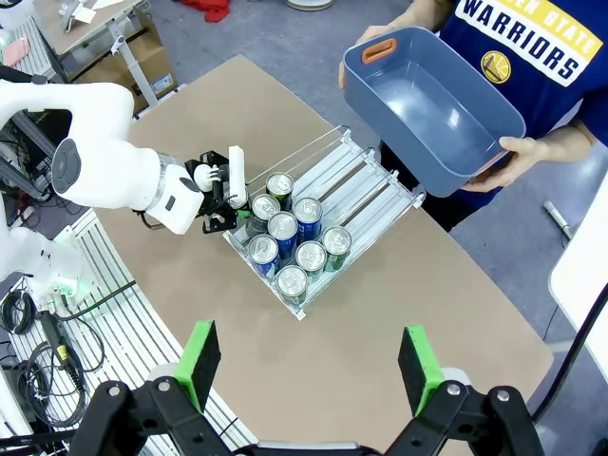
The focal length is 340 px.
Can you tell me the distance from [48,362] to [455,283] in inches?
43.10

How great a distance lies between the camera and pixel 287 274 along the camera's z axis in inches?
21.98

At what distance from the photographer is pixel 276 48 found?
2.05 metres

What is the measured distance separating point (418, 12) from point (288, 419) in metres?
0.87

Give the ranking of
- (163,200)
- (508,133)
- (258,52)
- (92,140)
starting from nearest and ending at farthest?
1. (92,140)
2. (163,200)
3. (508,133)
4. (258,52)

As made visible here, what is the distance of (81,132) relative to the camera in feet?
1.15

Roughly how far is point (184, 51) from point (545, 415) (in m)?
3.20

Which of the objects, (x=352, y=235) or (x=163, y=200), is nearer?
(x=163, y=200)

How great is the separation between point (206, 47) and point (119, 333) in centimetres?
205.2

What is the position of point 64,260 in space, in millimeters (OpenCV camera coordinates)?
(-634, 61, 752)

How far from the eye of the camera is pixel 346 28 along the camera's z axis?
7.027ft

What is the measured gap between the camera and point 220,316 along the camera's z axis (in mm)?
675

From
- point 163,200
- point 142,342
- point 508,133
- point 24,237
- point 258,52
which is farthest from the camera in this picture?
point 258,52

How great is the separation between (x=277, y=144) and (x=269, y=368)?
0.51 metres

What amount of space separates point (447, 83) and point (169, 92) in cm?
188.2

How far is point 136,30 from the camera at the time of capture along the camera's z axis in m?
1.64

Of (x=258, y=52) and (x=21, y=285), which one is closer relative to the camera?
(x=21, y=285)

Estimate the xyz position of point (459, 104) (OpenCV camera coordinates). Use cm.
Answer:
(28.8, -24.5, 55.4)

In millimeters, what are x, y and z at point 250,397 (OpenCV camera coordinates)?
(-105, 316, 622)

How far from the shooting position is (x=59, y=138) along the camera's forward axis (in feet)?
5.24

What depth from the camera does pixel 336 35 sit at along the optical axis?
2.11 metres

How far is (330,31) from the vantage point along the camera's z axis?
6.957ft

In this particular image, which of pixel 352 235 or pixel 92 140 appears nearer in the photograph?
pixel 92 140
